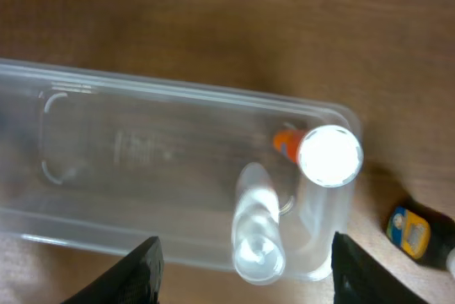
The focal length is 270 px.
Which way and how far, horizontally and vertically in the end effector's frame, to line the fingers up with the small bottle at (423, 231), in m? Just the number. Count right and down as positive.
(0.165, 0.094)
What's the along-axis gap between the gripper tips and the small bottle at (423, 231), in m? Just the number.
0.119
